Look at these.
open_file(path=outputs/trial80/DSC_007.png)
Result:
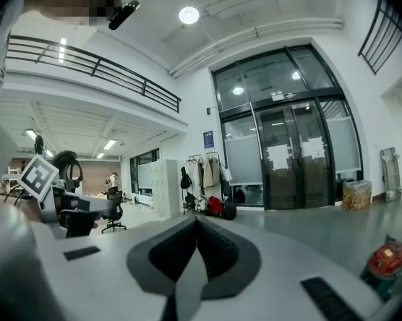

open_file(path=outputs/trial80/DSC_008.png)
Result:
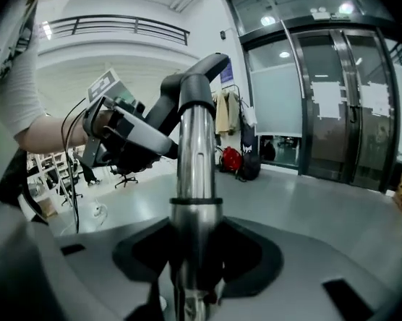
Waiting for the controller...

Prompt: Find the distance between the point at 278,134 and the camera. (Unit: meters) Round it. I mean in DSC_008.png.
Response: 1.8

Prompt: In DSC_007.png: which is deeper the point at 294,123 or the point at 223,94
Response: point at 223,94

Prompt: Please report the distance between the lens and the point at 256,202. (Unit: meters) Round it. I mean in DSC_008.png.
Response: 1.1

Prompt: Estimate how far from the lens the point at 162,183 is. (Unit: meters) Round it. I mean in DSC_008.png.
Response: 2.1

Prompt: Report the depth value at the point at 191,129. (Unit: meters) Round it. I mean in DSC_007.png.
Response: 3.4

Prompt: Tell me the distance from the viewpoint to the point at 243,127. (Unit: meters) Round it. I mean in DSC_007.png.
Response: 2.8

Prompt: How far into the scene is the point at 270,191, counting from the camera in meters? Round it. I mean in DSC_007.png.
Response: 2.4

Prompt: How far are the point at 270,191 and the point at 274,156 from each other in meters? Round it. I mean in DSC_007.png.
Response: 0.8

